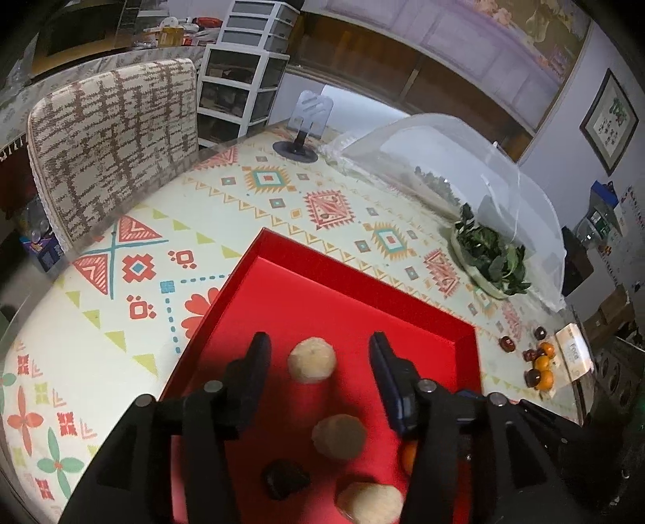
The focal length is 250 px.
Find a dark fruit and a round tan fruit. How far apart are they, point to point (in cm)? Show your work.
Dark fruit: at (284, 478), depth: about 9.9 cm
Round tan fruit: at (311, 360), depth: about 15.5 cm
Offset in the image plane: about 5.6 cm
Depth offset = 15.5 - 9.9 = 5.6 cm
Straight-line distance = sqrt(offset in the image plane^2 + depth offset^2) = sqrt(5.6^2 + 5.6^2) = 7.9 cm
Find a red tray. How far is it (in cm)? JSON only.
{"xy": [355, 282], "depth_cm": 21.2}
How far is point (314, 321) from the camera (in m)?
0.197
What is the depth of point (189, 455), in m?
0.045
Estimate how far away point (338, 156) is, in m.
0.403
